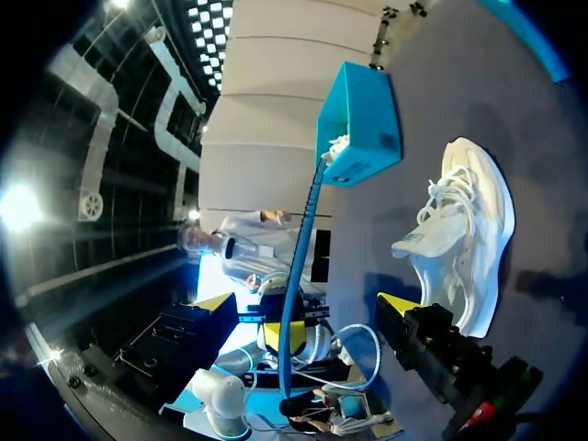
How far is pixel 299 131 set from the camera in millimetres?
1829

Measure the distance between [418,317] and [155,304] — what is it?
6.426 m

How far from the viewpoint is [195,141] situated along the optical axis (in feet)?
16.609

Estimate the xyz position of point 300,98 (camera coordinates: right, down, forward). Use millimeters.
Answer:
(-73, -1509, 1940)

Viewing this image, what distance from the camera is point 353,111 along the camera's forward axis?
1.260 ft

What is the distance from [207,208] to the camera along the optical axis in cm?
184.3

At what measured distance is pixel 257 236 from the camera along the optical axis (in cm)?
127.9

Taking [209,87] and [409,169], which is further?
[209,87]

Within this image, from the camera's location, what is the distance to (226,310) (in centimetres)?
9.5

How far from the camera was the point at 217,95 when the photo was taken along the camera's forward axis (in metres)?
4.677

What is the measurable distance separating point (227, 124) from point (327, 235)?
1.535 meters

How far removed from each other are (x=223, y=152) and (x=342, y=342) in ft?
6.125

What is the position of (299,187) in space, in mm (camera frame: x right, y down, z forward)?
(-71, -384, 1923)

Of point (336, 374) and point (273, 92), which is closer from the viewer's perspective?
point (273, 92)

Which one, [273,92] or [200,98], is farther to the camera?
[200,98]

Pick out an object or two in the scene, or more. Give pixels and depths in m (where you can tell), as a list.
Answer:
- shoe (465,225): 0.151 m
- insole (299,266)

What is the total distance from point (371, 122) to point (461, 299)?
15.91 inches

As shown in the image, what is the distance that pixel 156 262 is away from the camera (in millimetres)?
4269
